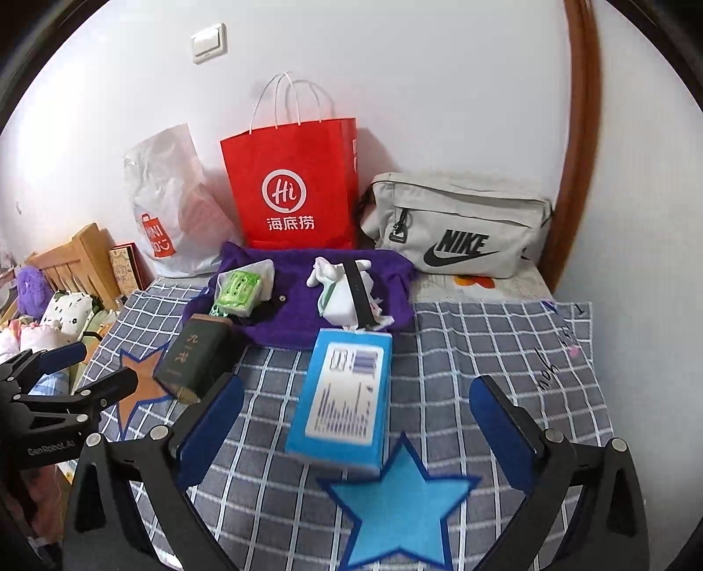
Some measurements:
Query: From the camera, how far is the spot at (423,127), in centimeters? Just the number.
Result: 45.1
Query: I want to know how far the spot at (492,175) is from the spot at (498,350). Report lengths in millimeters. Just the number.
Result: 380
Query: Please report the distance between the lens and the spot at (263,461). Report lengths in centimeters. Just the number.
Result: 25.4
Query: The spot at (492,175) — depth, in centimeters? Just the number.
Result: 49.1
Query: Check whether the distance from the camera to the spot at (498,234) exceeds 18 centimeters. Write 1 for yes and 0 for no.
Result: 1
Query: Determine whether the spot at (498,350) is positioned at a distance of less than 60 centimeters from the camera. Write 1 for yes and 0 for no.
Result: 1
